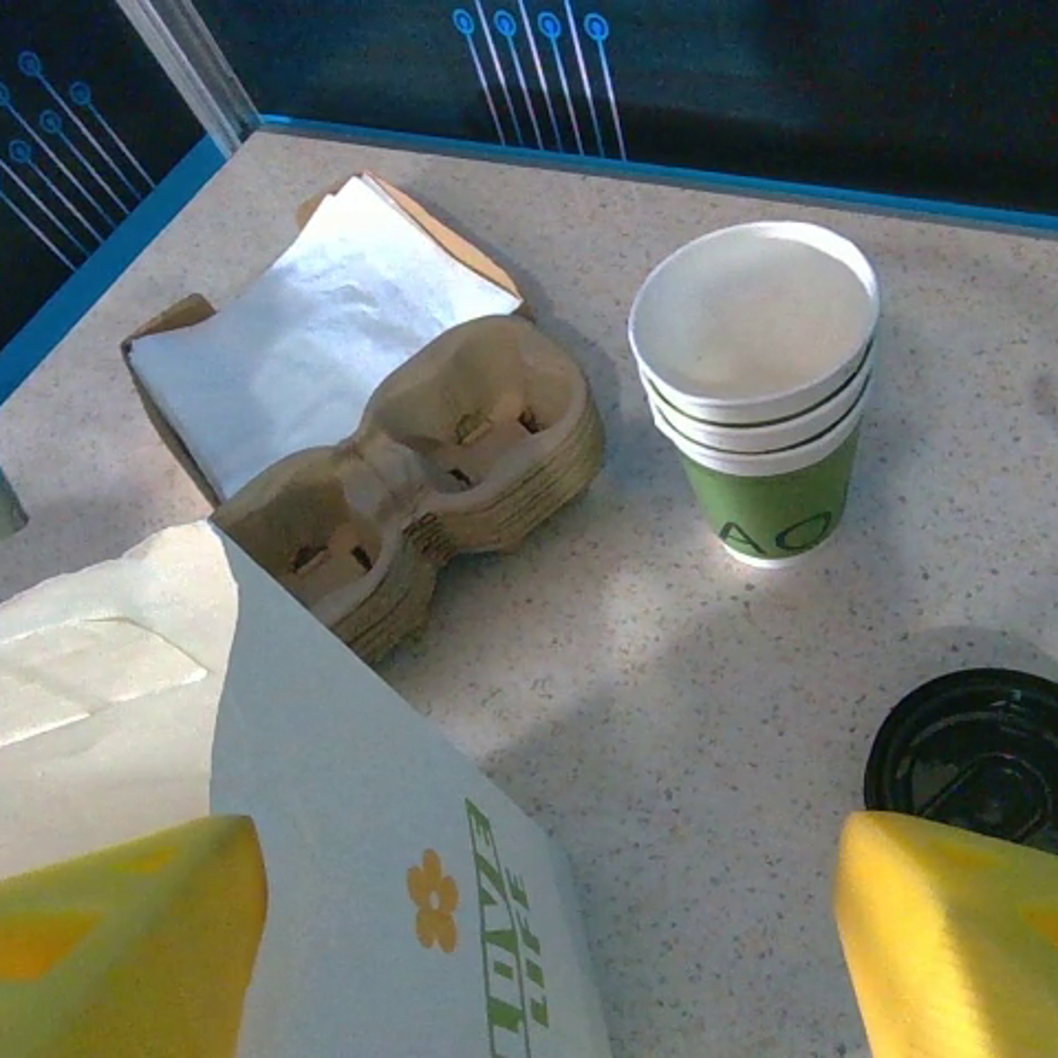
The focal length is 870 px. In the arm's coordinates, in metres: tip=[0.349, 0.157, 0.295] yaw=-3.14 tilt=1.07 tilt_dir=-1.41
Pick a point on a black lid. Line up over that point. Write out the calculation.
Black lid: pixel (995, 750)
Going straight down, the gripper lands at: (753, 1034)
Gap right in the picture ≈ 0.102 m
Gap up in the picture ≈ 0.088 m
Picture right, in the arm's axes = (cos(yaw), sin(yaw)) = (cos(-3.14), sin(-3.14)) = (-1.000, -0.002)
Picture up, in the arm's axes = (-sin(yaw), cos(yaw)) = (0.002, -1.000)
Move = gap right × picture right + gap up × picture up = 0.102 × (-1.000, -0.002) + 0.088 × (0.002, -1.000) = (-0.102, -0.088) m
New position = tip + move = (0.349, 0.157) + (-0.102, -0.088) = (0.247, 0.069) m
Distance to move = √((-0.102)² + (-0.088)²) = 0.135 m
Lined up before the move (within 0.02 m)? 0.135 ≥ 0.02, so no
